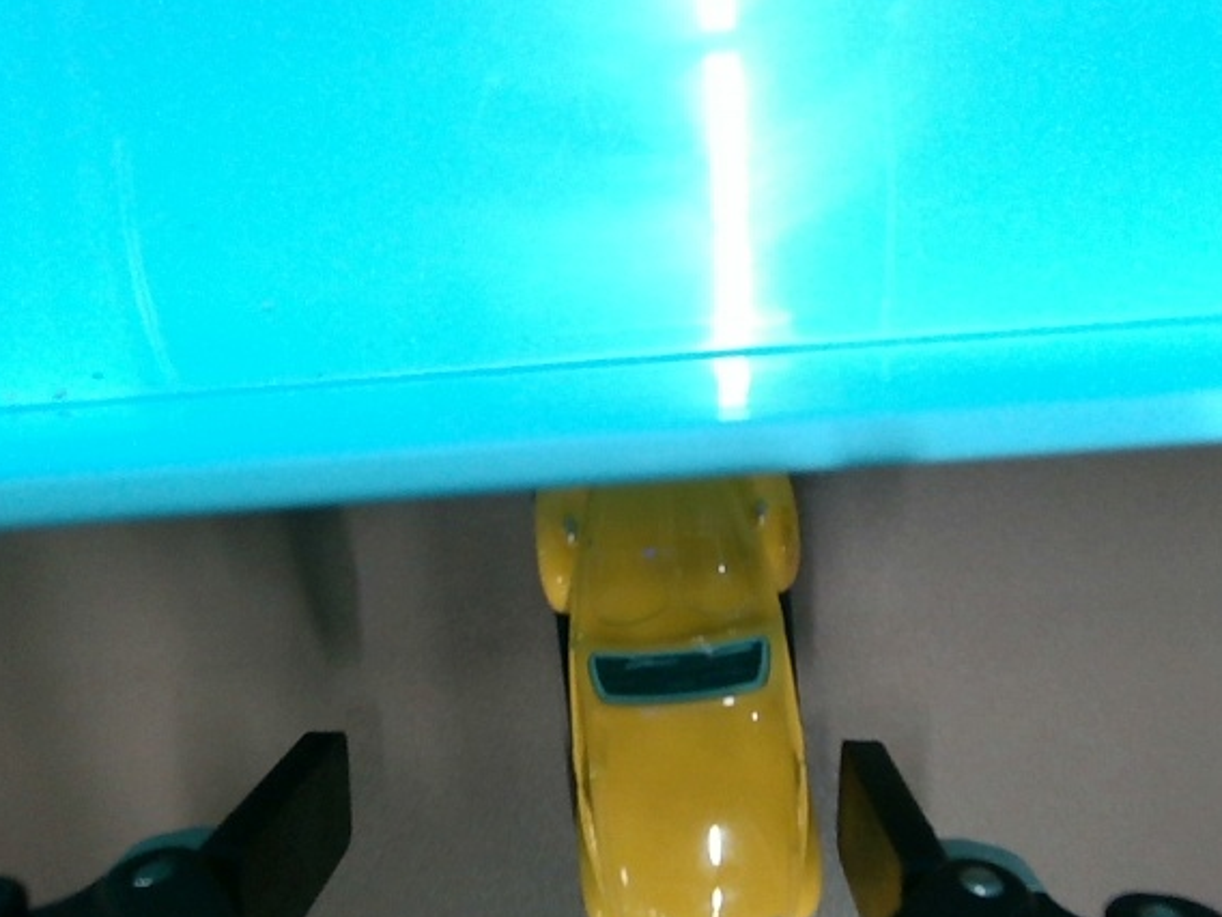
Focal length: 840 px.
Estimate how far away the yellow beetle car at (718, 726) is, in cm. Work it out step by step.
True span ≈ 3.9 cm
Opposite edges: (571, 736), (798, 721)
Span in pixels = sqrt((798 - 571)^2 + (736 - 721)^2) = 227 px
Distance = focal length * true span / span in pixels = 840 * 3.9 / 227 = 14.4 cm
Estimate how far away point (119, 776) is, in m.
0.17
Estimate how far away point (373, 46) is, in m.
0.16
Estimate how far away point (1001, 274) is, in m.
0.16
